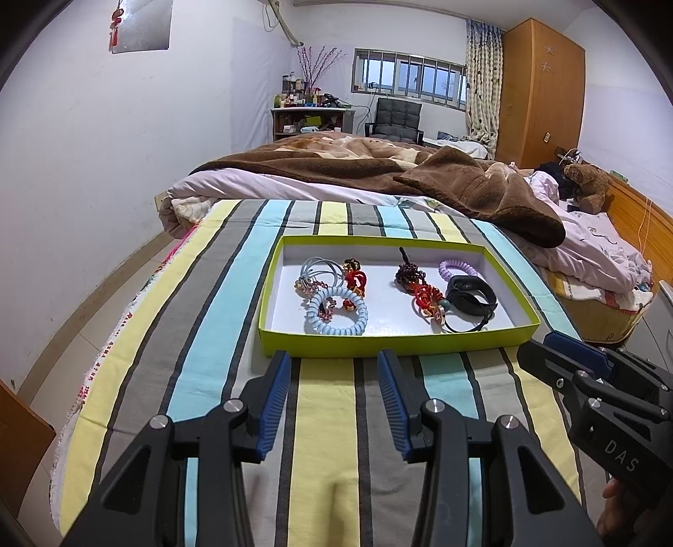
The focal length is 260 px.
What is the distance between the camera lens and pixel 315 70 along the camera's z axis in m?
1.991

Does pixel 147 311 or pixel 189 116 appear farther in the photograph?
pixel 189 116

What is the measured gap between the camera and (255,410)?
7.5 centimetres

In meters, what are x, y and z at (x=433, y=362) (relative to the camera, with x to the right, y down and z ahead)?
(0.090, 0.065, 0.213)

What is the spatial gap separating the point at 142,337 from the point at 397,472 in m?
0.256

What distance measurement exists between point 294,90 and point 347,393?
9.463 feet

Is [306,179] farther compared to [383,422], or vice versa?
[306,179]

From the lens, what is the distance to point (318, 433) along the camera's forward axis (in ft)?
0.535

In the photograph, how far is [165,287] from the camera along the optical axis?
0.265 meters

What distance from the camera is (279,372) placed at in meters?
0.102

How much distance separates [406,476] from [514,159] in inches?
92.11

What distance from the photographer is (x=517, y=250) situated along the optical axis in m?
0.374

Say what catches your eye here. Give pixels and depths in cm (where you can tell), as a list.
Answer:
- brown blanket (378, 177): 76.0 cm
- striped bedspread (210, 319): 23.6 cm
- shallow lime-green tray (390, 344)
- teddy bear (589, 180)
- black wristband (470, 292)
- pale blue coil band (335, 312)

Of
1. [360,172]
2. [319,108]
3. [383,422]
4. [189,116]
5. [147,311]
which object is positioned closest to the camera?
[383,422]

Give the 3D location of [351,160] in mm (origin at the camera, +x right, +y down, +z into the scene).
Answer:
(63, -422, 769)

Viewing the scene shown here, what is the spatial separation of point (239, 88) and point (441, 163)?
1719 mm

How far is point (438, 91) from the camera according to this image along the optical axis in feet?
6.290

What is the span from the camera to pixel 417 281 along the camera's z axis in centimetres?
28.4
